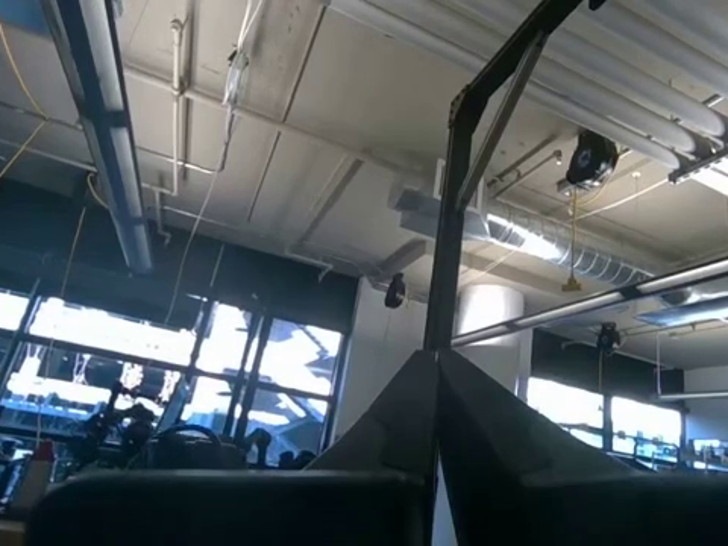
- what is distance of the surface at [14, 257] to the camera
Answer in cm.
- Approximately 409.9 centimeters.
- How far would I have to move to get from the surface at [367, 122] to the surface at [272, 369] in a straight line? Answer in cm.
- Approximately 239.9 centimeters.
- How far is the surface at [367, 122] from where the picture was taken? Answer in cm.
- Approximately 297.0 centimeters.
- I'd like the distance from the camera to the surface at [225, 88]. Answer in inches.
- Approximately 116.1 inches.
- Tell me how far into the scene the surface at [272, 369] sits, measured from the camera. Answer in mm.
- Approximately 4379 millimeters.
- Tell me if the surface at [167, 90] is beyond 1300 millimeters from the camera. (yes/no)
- Yes.
